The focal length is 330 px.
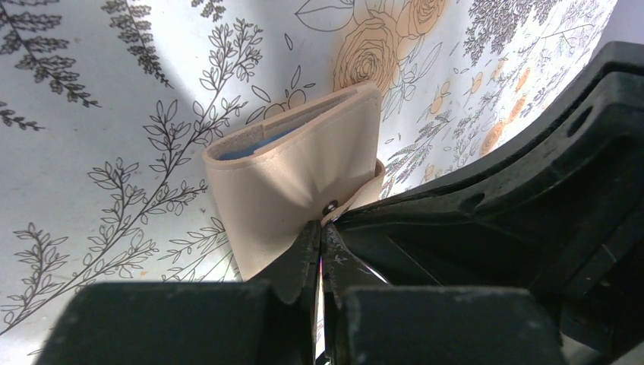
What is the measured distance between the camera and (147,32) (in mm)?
78

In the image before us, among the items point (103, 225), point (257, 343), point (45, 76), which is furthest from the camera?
point (103, 225)

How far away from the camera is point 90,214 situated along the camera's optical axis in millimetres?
92

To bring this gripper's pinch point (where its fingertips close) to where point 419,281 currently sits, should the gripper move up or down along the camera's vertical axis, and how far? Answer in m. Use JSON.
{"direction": "down", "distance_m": 0.019}

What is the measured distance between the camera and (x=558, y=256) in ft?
0.252

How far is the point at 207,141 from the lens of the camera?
10.5 cm

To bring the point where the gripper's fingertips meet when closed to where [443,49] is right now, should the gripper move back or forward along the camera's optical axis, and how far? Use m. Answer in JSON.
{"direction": "forward", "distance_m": 0.022}

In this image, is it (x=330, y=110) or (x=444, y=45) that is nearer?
(x=330, y=110)

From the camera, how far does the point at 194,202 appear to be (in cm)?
11.4

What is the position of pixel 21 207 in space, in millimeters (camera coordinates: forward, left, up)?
(80, 74, -5)

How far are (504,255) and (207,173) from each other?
3.83 inches

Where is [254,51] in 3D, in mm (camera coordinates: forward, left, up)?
(100, 21, 41)

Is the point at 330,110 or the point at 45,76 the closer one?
the point at 45,76

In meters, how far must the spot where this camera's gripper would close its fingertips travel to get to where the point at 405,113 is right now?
0.081

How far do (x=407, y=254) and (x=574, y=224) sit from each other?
61 millimetres

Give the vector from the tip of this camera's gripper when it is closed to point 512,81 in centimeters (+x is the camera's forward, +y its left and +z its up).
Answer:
(11.7, -15.8, 10.4)

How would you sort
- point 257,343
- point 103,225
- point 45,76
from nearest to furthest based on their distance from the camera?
point 257,343, point 45,76, point 103,225

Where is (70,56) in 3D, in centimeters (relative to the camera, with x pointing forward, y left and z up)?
(7.1, 5.6, 2.8)

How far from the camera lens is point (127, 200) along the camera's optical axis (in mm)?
97

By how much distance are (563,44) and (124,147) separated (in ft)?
1.251

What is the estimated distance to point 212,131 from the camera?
104mm

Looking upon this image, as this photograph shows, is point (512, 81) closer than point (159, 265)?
No

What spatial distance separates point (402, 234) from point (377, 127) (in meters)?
0.047

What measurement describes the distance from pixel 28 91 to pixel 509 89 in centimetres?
30.3

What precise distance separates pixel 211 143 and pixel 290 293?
2.34 inches

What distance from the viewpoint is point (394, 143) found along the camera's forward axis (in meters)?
0.187

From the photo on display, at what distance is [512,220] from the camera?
0.084 meters
